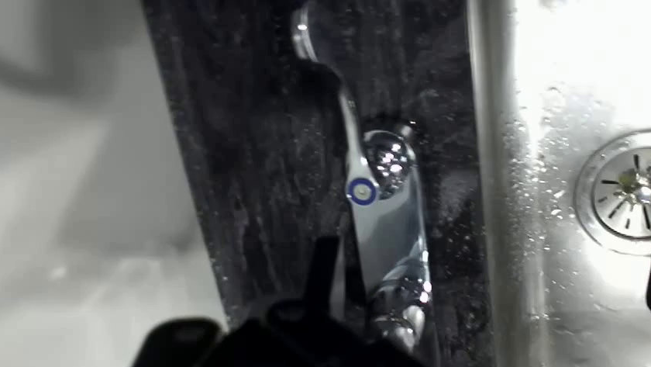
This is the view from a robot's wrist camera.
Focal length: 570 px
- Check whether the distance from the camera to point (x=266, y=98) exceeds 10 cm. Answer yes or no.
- yes
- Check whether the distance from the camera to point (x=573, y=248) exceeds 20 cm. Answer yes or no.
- yes
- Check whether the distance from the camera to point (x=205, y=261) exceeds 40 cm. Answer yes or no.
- no
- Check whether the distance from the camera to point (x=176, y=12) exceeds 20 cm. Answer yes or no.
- yes
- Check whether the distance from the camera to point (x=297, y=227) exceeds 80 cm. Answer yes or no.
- no
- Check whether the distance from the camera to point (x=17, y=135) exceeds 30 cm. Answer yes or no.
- no
